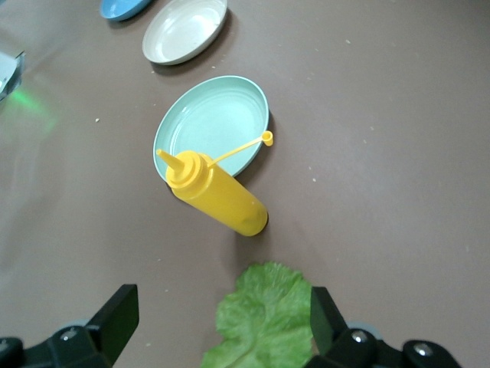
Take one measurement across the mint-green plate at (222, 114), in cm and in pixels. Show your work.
Physical size ≈ 19.8 cm
Edges: (153, 148), (264, 92)
Size in the image = √((264 - 153)² + (148 - 92)²) = 124 px
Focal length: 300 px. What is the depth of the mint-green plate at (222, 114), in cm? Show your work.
Depth = focal length × physical size / size in the image = 300 × 19.8 / 124 = 47.9 cm
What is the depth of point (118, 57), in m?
0.701
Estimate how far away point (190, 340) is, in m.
0.354
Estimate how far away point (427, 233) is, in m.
0.296
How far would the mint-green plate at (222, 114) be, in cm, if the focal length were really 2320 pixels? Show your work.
Depth = focal length × physical size / size in the image = 2320 × 19.8 / 124 = 370.5 cm
